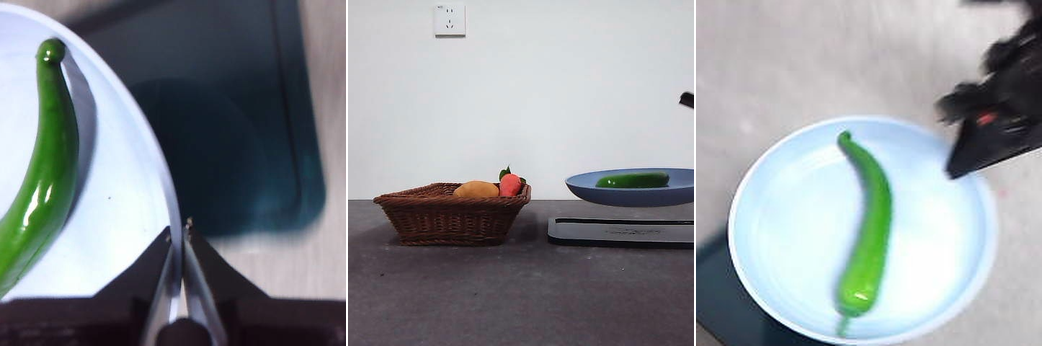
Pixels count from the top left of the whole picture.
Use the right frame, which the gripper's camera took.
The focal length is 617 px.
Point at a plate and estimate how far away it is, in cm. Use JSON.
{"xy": [938, 242], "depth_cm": 46.1}
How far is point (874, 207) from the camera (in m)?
0.454
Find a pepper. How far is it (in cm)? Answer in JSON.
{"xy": [869, 222], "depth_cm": 44.8}
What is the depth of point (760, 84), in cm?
66.6
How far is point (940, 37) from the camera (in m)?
0.725
